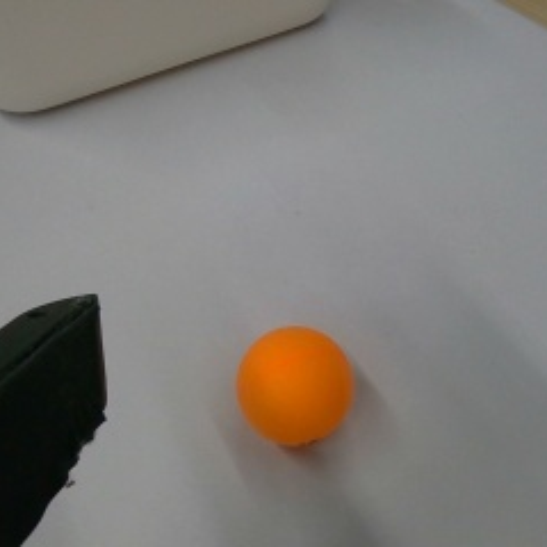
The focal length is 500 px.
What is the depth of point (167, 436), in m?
0.179
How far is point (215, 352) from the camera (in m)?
0.199
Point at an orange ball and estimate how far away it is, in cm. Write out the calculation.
Position in the image: (295, 379)
Opposite edges: (254, 345), (336, 427)
Size in pixels = √((336 − 254)² + (427 − 345)²) = 116 px
Physical size ≈ 3.8 cm
Distance = focal length × physical size / size in pixels = 500 × 3.8 / 116 = 16.4 cm
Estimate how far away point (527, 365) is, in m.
0.191
